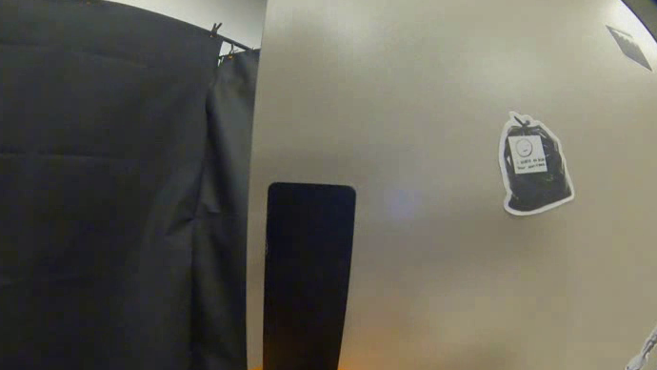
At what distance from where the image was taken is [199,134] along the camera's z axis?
90.8 cm

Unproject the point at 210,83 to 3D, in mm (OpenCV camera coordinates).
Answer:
(-371, -396, 908)

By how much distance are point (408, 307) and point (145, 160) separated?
795 millimetres

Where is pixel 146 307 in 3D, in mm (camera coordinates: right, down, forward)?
(-508, 372, 673)

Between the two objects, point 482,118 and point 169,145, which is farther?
point 169,145

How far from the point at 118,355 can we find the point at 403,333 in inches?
33.21

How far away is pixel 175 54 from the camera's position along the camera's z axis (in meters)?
0.754

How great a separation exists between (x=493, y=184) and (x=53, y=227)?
79.0 centimetres

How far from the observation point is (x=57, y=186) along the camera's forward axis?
49.3 centimetres

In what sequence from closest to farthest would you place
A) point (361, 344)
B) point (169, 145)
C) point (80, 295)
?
point (361, 344)
point (80, 295)
point (169, 145)

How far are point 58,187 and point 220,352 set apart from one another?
28.66 inches

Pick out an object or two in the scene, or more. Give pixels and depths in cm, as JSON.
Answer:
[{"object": "door", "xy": [445, 122], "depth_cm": 16.3}, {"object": "handle", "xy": [307, 265], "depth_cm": 11.5}]

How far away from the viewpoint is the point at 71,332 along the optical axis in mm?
464

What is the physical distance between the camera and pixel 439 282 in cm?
14.8

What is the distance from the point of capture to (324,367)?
0.348 ft

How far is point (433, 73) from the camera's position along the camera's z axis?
0.553 ft

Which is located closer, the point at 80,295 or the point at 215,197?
the point at 80,295

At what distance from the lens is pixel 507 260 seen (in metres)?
0.145
